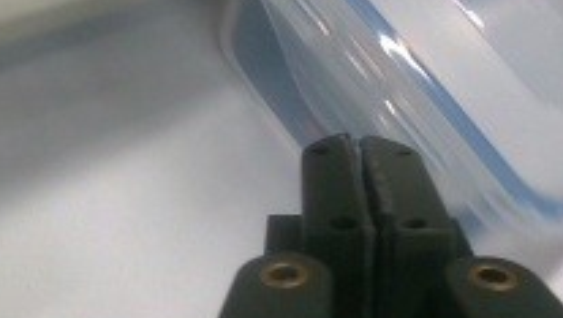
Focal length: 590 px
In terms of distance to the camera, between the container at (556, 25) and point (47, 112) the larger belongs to point (47, 112).
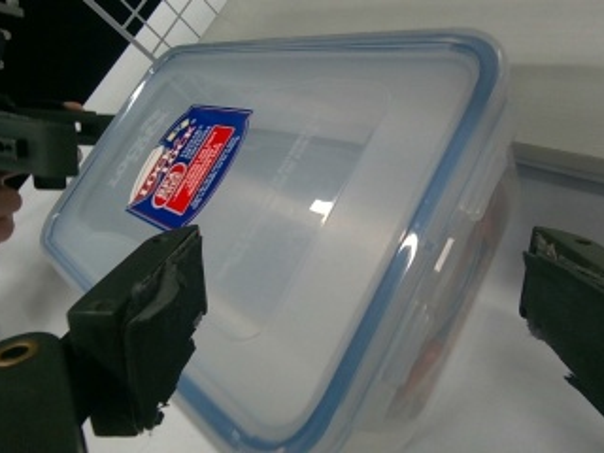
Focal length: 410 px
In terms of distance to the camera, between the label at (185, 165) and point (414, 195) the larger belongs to the label at (185, 165).
